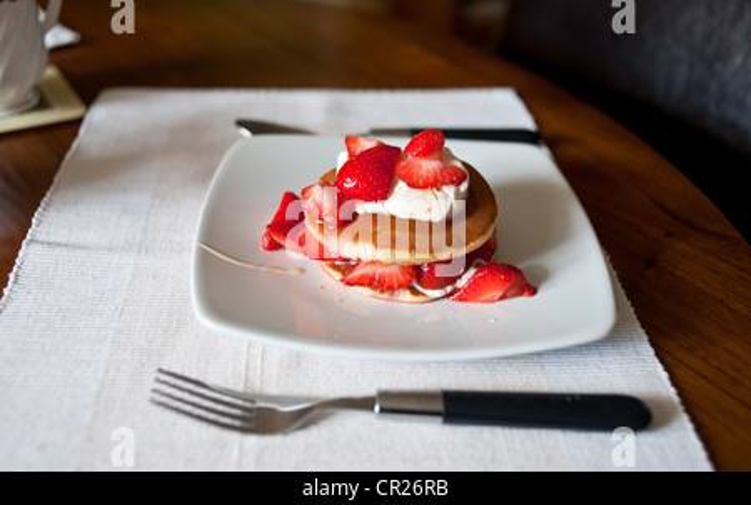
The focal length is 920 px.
Operator: The red strawberry slice at <494, 285> and the knife at <403, 132>: distance? I need it in centimeters. Number only.
Robot: 15.8
Operator: Tell which is farther away: the knife or the red strawberry slice at <494, 285>.
Robot: knife
Operator: I'd like the distance from the camera to the silver fork. I need it in centimeters. Number only.
Robot: 38.3
Operator: Which one's further back, the white square plate or the spot at pixel <599, 69>?
Robot: spot at pixel <599, 69>
Operator: Does the camera see the spot at pixel <673, 90> from a shorter distance than the spot at pixel <45, 342>? True or false?
Robot: false
Operator: Guess how far the pancake at <413, 232> is from the lens. I need it in centimeters. Number only.
Robot: 43.3
Operator: Distance of the fork handle at <519, 409> from the lens? I need it in centimeters. Number only.
Robot: 37.9
Operator: Give the depth of the spot at pixel <518, 184> relative to the camera. I need it in centimeters. Number only.
Robot: 51.1
